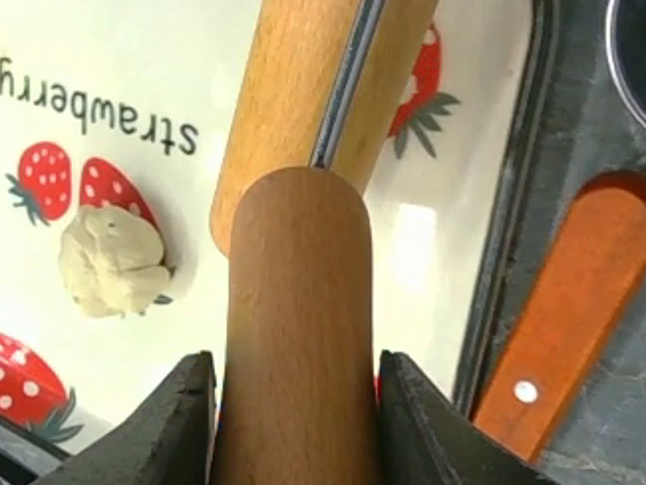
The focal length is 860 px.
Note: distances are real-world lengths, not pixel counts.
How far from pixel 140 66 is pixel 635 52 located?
181 millimetres

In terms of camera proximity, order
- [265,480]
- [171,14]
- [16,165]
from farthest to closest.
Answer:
[16,165]
[171,14]
[265,480]

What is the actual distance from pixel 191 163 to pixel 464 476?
0.246 m

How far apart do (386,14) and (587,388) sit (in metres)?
0.135

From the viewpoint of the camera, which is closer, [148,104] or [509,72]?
[509,72]

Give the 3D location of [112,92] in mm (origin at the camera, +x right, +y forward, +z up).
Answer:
(-81, 332, 58)

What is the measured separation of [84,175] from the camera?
35.1 cm

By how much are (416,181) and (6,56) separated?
0.191 metres

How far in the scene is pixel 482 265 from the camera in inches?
10.46

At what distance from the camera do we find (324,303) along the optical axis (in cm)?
14.1

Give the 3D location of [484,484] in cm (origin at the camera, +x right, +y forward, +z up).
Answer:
(1.6, 8.7, -2.5)

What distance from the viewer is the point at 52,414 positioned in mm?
396

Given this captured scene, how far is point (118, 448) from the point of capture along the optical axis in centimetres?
9.8

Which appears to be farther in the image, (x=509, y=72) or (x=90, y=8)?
(x=90, y=8)

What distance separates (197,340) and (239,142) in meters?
0.140

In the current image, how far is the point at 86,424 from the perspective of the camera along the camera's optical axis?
385 mm

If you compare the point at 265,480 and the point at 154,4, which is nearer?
the point at 265,480

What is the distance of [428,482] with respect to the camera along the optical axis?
0.089 m

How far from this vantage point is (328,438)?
0.119m

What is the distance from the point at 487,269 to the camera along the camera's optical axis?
26.4 centimetres

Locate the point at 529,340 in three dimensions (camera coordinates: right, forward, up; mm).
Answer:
(60, 250, -29)

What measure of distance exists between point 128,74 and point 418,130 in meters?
0.122

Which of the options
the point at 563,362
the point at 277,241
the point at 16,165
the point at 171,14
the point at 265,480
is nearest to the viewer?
the point at 265,480
